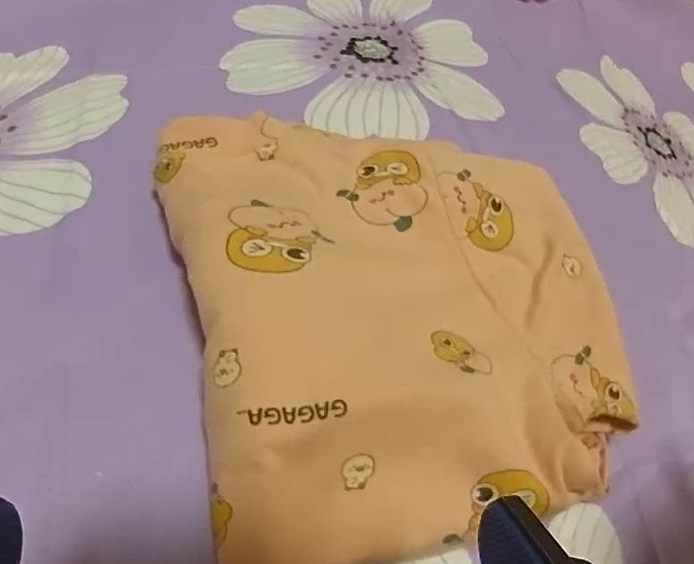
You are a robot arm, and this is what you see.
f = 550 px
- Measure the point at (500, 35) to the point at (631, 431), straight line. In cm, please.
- 41.3 cm
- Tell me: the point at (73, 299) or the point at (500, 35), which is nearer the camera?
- the point at (73, 299)
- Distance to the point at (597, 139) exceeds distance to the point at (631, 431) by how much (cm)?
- 20.4 cm
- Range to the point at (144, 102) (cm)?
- 33.4 cm
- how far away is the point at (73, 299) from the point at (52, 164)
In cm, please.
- 10.4 cm
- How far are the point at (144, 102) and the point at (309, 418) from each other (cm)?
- 25.3 cm
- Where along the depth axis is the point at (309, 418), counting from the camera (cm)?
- 18.3 cm
